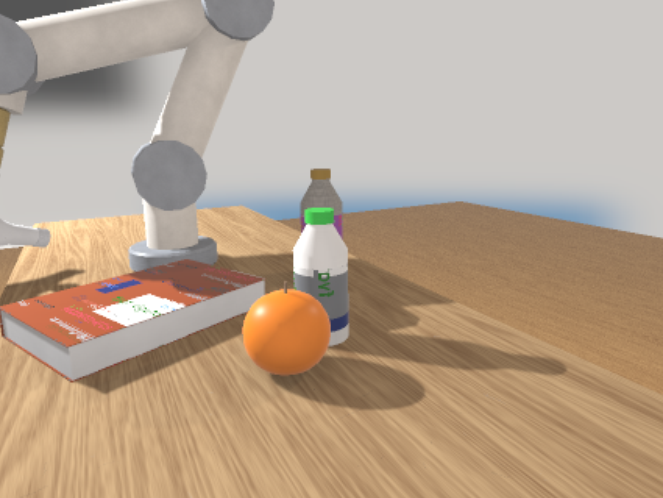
As far as I can tell, the book seen at (127,316) is 50.6 cm from the camera.
In the real scene, the spot at pixel (534,327) and the book seen at (127,316) are separated by 241.1 cm, point to point.
Weighing the spot at pixel (534,327) against the spot at pixel (88,66) for camera distance, the nearer is the spot at pixel (88,66).
The offset in depth of the spot at pixel (173,122) relative to the spot at pixel (601,470) is 41.9 cm.
From the viewpoint of this photo, the spot at pixel (113,47) is 70.6 cm away.
The camera sees the spot at pixel (194,414) at a depth of 39.4 cm.
The spot at pixel (588,433) lies at roughly 36.4 cm from the camera.
